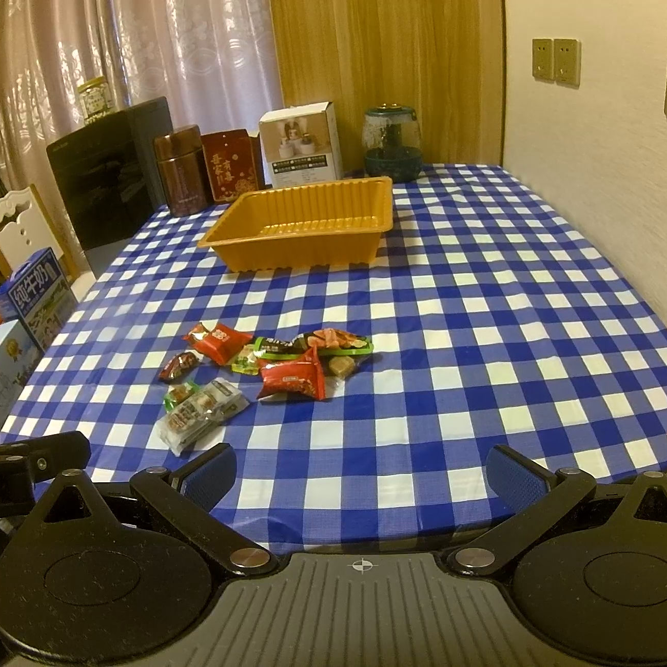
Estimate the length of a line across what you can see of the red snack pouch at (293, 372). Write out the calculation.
Physical size ≈ 5.8 cm
Endpoints: (260, 372), (323, 373)
Size in pixels = √((323 - 260)² + (373 - 372)²) = 63 px
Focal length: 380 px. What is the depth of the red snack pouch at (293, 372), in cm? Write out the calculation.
Depth = focal length × physical size / size in pixels = 380 × 5.8 / 63 = 35.0 cm
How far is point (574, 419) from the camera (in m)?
0.307
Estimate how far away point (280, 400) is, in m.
0.357
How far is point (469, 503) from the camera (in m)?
0.265
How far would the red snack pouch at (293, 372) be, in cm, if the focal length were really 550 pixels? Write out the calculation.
Depth = focal length × physical size / size in pixels = 550 × 5.8 / 63 = 50.6 cm
